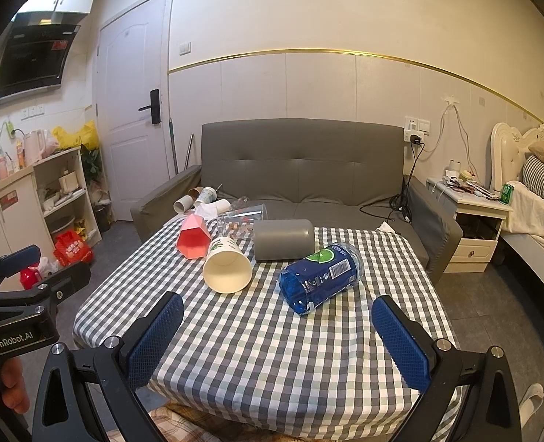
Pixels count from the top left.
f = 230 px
Which is farther away in this picture, point (244, 83) or point (147, 341)?
Looks like point (244, 83).
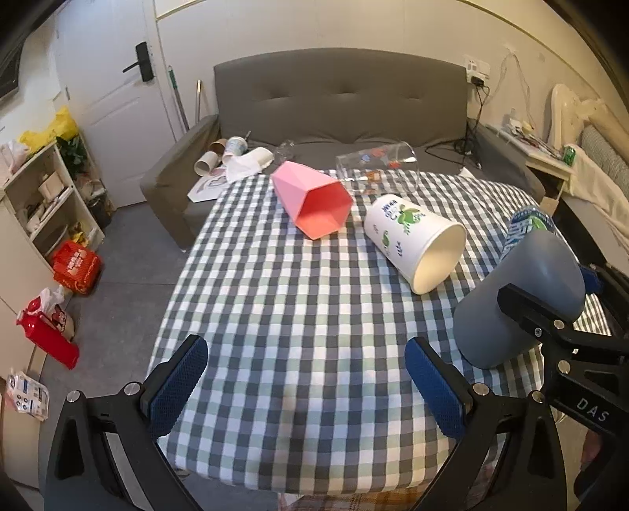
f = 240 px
Which is farther away in this picture, point (170, 175) or point (379, 293)?
Looks like point (170, 175).
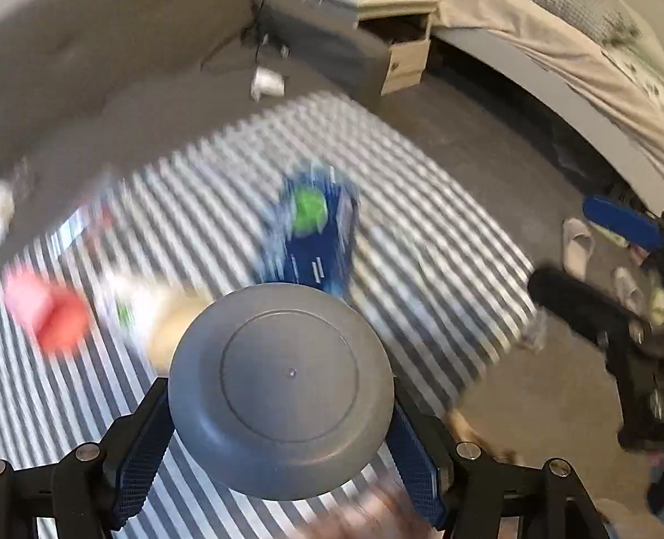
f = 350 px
Which is farther away in this picture, point (461, 43) or point (493, 266)?
Looks like point (461, 43).
